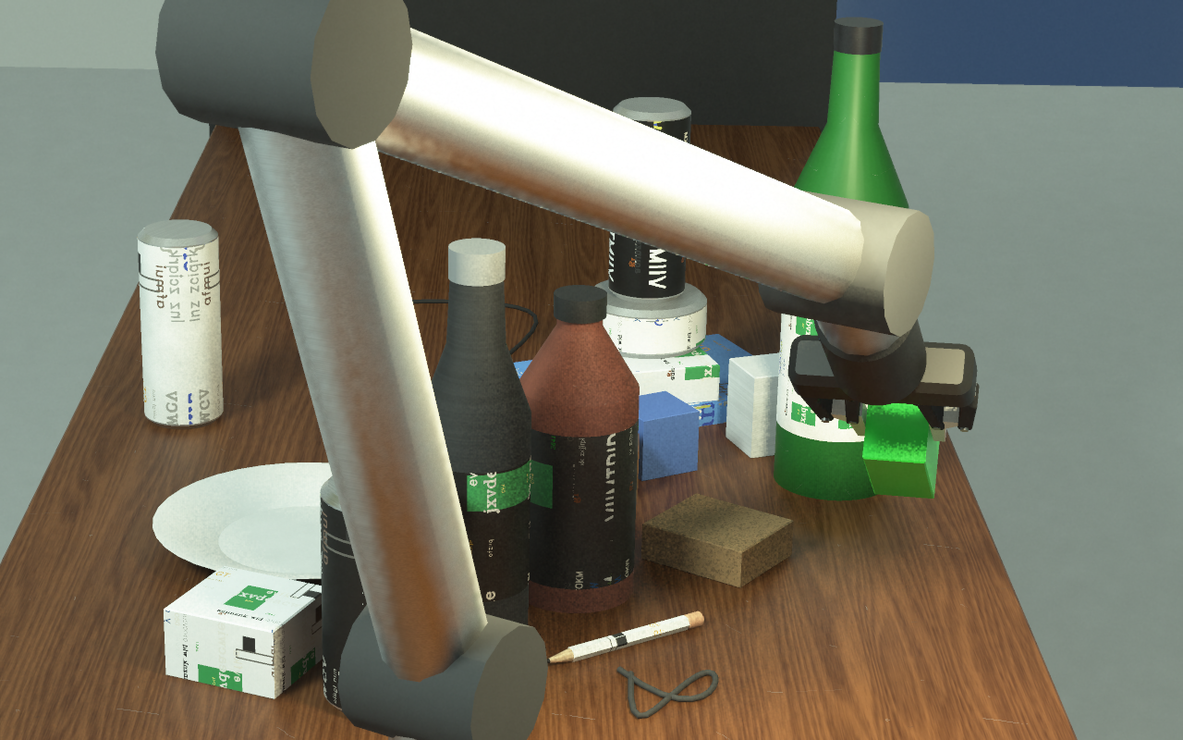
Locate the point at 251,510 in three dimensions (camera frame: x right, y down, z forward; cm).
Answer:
(-21.0, 8.7, 155.5)

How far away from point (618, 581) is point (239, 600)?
0.738ft

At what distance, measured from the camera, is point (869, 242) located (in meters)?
1.122

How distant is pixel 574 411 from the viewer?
1.396 metres

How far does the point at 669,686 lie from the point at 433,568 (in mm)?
430

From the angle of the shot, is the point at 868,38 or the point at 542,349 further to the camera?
the point at 868,38

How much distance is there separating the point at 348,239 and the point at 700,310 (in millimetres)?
886

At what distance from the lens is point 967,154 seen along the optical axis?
5.437 meters

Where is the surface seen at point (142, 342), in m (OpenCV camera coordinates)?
(-0.301, -0.018, 1.687)

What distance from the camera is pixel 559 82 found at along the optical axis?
2499 millimetres

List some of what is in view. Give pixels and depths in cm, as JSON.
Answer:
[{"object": "box", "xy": [717, 540], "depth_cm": 148.1}]

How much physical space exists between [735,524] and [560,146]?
0.609 m

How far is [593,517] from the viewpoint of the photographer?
1.420m

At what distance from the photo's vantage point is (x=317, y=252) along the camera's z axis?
33.80 inches

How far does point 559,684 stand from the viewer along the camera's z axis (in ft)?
4.441

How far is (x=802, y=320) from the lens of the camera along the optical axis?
62.03 inches

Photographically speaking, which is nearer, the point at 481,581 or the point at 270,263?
the point at 481,581

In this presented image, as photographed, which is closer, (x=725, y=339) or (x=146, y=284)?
(x=146, y=284)
